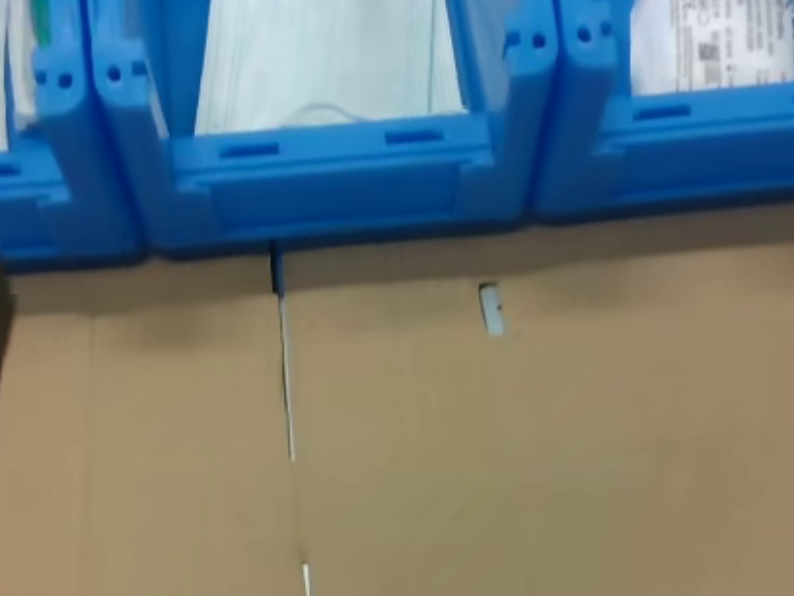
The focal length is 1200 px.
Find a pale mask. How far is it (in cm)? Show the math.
Location: (325, 59)
Edge pixels: (205, 58), (452, 58)
Span in pixels = 452 - 205 = 247 px
True span ≈ 10.2 cm
Distance from the camera = focal length × true span / span in pixels = 1200 × 10.2 / 247 = 49.6 cm
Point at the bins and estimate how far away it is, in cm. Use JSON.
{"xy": [337, 129], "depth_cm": 43.4}
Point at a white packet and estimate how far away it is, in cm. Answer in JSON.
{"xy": [728, 32], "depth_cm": 48.7}
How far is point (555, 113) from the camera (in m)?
0.415
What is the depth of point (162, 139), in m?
0.402
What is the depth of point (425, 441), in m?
0.432
